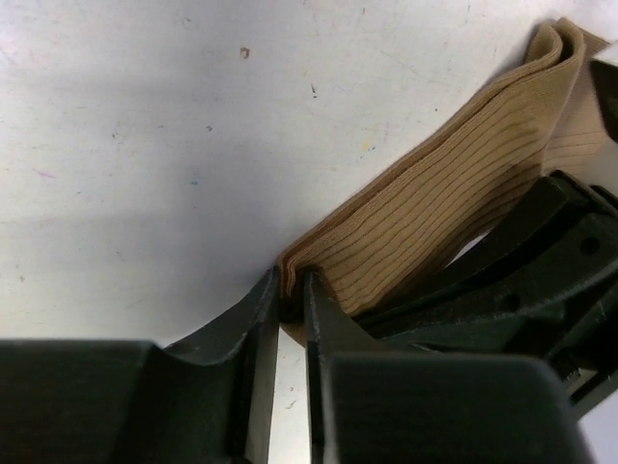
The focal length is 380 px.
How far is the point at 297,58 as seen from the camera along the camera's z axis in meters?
0.11

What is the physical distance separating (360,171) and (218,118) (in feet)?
0.20

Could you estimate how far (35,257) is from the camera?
0.337ft

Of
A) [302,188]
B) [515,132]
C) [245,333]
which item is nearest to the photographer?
[245,333]

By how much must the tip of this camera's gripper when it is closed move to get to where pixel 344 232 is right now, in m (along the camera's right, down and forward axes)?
(0.021, -0.018, 0.005)

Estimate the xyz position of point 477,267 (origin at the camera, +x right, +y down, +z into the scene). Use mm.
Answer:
(75, 14, 165)

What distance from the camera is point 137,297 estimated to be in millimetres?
126

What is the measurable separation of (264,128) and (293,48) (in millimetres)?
24

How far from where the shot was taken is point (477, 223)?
0.19m

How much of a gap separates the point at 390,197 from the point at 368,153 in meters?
0.02

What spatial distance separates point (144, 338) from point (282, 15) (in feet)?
0.38

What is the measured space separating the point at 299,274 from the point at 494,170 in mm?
105

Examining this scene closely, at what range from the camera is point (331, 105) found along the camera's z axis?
125 millimetres

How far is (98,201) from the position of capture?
0.10 meters

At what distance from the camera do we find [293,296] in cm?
15.5

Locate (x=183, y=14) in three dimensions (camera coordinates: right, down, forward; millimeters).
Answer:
(-30, -54, 91)

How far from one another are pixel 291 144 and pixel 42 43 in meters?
0.07

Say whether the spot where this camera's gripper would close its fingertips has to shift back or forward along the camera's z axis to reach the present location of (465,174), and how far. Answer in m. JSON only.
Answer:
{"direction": "forward", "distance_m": 0.020}

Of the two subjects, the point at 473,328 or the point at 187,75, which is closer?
the point at 187,75

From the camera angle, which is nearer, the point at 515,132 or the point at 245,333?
the point at 245,333

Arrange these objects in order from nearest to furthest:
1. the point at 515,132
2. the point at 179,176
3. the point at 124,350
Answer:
1. the point at 124,350
2. the point at 179,176
3. the point at 515,132

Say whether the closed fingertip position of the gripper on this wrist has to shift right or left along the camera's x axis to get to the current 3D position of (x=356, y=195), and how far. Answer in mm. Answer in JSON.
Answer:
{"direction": "right", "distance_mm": 26}

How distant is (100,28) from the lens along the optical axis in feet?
0.28

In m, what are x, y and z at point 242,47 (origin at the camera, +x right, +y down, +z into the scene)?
(-0.018, -0.051, 0.102)

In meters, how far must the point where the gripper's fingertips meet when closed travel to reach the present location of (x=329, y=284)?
0.02

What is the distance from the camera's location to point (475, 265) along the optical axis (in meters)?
0.17

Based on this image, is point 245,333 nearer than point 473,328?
Yes
